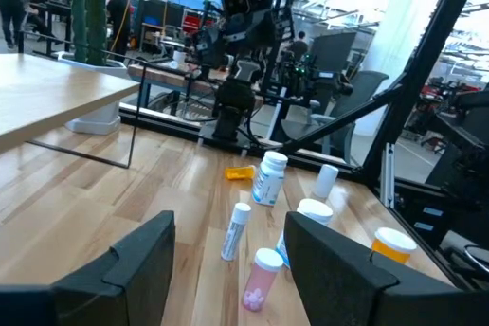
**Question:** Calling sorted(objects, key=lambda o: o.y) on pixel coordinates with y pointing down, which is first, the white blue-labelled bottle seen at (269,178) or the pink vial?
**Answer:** the white blue-labelled bottle

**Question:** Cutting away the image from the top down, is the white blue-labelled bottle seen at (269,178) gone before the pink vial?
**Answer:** yes

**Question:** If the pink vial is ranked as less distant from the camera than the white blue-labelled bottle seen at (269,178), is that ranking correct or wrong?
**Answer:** correct

